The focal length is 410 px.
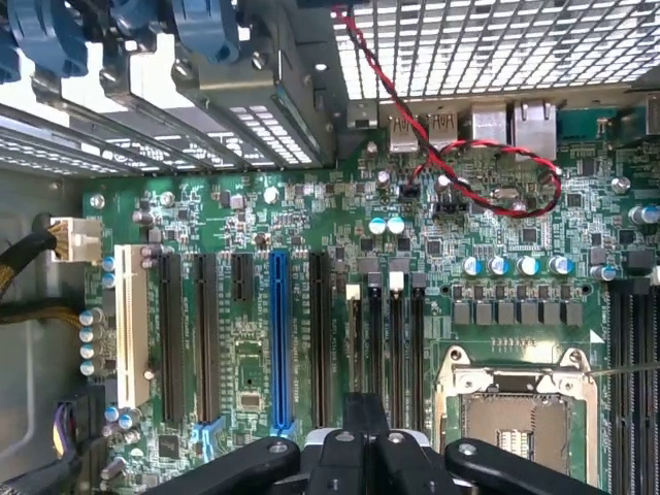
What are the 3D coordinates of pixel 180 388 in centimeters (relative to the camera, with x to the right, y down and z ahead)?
(-8.1, 7.4, 22.0)

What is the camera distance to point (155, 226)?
0.734 ft

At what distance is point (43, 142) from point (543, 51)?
18.4 cm

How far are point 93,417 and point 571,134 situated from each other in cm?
28.4

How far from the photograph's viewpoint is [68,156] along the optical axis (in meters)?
0.178

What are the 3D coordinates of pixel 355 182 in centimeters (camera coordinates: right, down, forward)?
(1.4, -3.6, 21.0)

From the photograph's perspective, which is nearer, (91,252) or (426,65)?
(426,65)

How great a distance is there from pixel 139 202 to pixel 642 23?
226 millimetres

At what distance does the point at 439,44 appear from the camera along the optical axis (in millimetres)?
125

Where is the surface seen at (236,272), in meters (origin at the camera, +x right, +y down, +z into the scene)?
(-0.048, 0.010, 0.209)

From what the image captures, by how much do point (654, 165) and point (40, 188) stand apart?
306 mm

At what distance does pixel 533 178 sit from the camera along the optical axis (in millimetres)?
198

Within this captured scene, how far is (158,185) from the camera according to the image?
22.3cm

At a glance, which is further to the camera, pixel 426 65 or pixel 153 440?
pixel 153 440

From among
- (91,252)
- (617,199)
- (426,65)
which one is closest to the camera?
(426,65)

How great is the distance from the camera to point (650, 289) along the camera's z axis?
18.2 cm

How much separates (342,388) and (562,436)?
110 mm

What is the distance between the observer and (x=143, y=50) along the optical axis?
0.349 ft

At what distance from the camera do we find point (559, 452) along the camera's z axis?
197mm

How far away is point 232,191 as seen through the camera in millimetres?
218

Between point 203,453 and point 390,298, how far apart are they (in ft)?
0.409

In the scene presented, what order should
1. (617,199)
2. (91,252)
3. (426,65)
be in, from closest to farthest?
(426,65) < (617,199) < (91,252)

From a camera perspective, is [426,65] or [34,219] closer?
[426,65]
